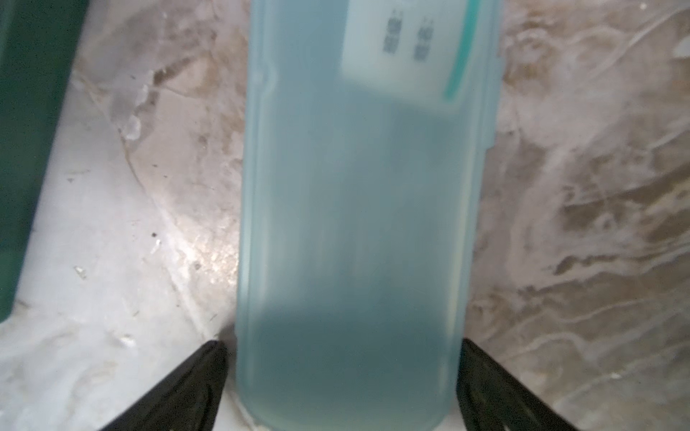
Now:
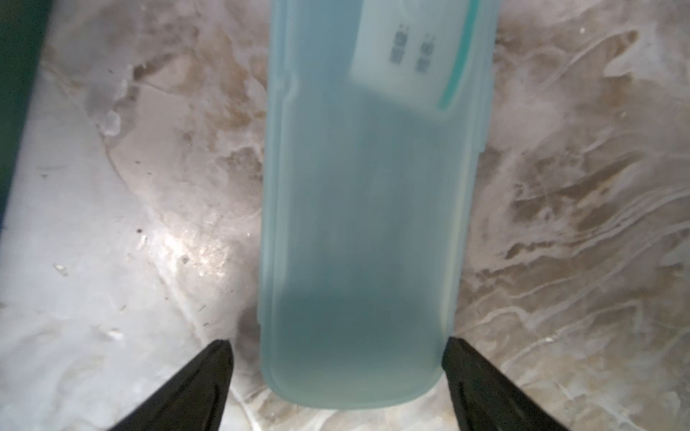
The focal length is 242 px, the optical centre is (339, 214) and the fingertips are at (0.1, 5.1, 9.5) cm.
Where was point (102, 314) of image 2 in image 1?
[116, 319]
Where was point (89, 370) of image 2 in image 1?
[101, 376]
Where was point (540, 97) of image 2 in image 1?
[593, 85]
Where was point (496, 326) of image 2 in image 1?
[545, 355]
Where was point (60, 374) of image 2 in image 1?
[75, 379]
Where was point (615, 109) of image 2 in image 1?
[688, 95]
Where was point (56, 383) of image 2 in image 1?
[71, 387]
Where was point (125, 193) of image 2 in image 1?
[142, 196]
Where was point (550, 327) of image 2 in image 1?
[616, 361]
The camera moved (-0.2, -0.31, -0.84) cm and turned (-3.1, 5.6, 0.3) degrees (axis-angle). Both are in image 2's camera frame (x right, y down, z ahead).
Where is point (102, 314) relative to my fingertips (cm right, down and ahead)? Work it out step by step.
In image 1: (116, 319)
Lens distortion: small
With the camera's turn undone = (116, 319) rotated by (3.1, -5.6, -0.3) degrees = (75, 315)
Shift in x = 75 - 102 = -27 px
Pixels from centre = 75 - 339 = -264 px
Depth = (focal length * move right - pixels from centre * move ahead) / shift = (242 * (-0.2) - (-264) * (-0.84)) / (-27) = (-48.4 - 221.76) / (-27) = -270.16 / (-27) = 10.0 cm
Right of the camera ~ -9.9 cm
Down from the camera ~ 3.9 cm
From the fingertips = (right, down, depth) - fingertips = (-9.9, 3.9, 10.0) - (0.1, 5.1, 9.5) = (-10.0, -1.2, 0.5) cm
If I closed now, would that point be between the fingertips? no
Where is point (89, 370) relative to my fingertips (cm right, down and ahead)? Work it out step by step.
In image 1: (101, 376)
Lens distortion: small
With the camera's turn undone = (101, 376) rotated by (3.1, -5.6, -0.3) degrees = (61, 375)
Shift in x = 61 - 89 = -28 px
Pixels from centre = 61 - 339 = -278 px
Depth = (focal length * move right - pixels from centre * move ahead) / shift = (242 * (-0.2) - (-278) * (-0.84)) / (-28) = (-48.4 - 233.52) / (-28) = -281.92 / (-28) = 10.1 cm
Right of the camera ~ -10.5 cm
Down from the camera ~ 6.1 cm
From the fingertips = (right, down, depth) - fingertips = (-10.5, 6.1, 10.1) - (0.1, 5.1, 9.5) = (-10.6, 1.0, 0.6) cm
If I closed now, would that point be between the fingertips? no
